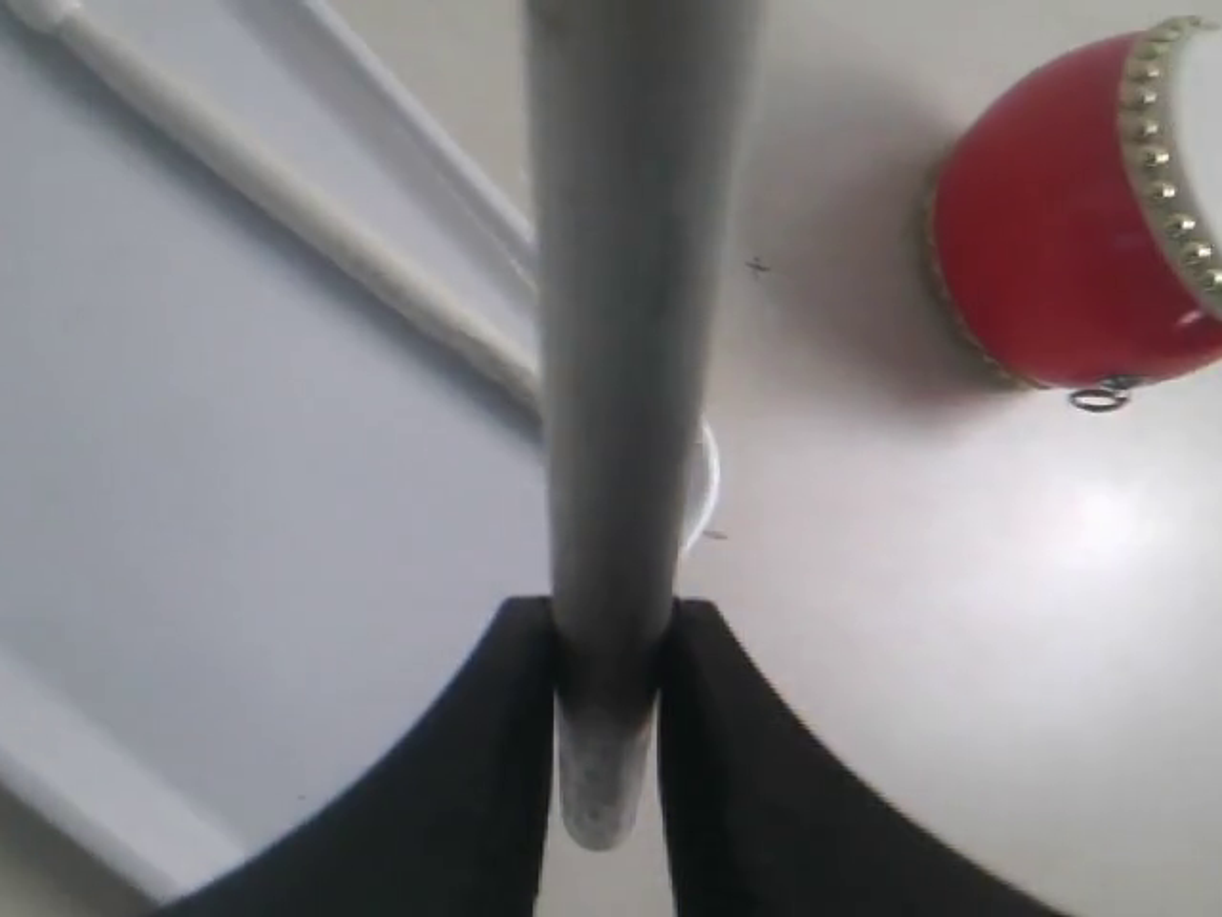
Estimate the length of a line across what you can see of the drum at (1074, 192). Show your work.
Actual size ≈ 13.4 cm
Opposite edges: (1074, 50), (1074, 404)
Size in the image = 404 - 50 = 354 px
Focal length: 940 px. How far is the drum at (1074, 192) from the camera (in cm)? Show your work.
Depth = focal length · actual size / size in the image = 940 · 13.4 / 354 = 35.6 cm
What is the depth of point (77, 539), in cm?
22.9
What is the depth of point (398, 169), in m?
0.294
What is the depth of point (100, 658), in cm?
22.5
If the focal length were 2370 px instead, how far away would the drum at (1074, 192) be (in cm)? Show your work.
Depth = focal length · actual size / size in the image = 2370 · 13.4 / 354 = 89.7 cm
